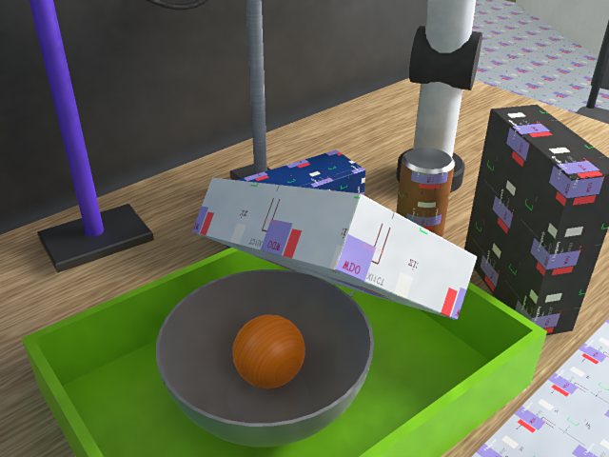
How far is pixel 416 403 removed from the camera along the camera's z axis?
2.002 ft

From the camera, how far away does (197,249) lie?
82.1cm

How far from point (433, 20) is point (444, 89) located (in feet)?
0.327

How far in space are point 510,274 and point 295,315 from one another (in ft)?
0.824

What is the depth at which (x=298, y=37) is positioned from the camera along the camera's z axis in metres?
1.112

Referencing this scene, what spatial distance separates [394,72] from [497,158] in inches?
27.59

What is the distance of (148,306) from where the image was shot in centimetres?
65.1

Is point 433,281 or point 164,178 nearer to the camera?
point 433,281

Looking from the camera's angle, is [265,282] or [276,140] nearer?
[265,282]

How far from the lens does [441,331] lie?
2.271ft

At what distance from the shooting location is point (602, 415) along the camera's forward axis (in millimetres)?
1682

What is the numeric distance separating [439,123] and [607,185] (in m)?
0.337

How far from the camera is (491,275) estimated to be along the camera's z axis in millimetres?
746

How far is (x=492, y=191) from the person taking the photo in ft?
2.356

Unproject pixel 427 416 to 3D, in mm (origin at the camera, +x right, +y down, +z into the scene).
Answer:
(102, 155, 509)

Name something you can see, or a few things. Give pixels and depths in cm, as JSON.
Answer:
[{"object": "box", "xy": [339, 242], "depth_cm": 44.3}, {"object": "bowl", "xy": [216, 378], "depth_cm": 62.4}]

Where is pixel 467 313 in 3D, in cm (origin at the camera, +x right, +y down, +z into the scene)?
(17.4, 9.1, 65.8)

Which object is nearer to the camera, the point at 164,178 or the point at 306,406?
the point at 306,406
